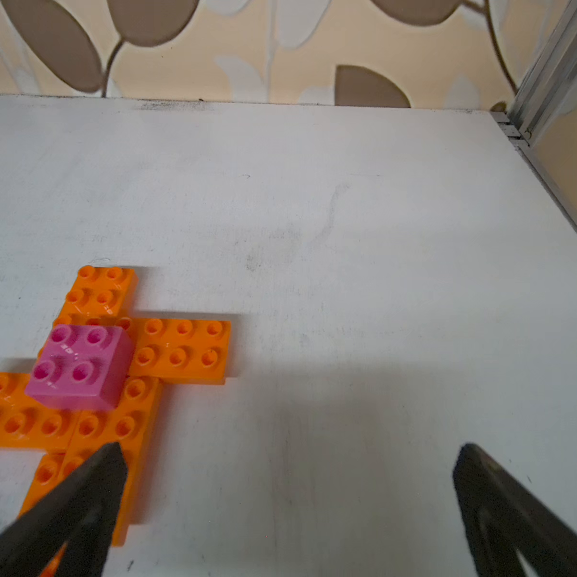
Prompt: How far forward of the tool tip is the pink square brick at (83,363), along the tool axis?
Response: Roughly 0.058 m ahead of the tips.

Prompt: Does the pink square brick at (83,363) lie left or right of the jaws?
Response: From what I can see, left.

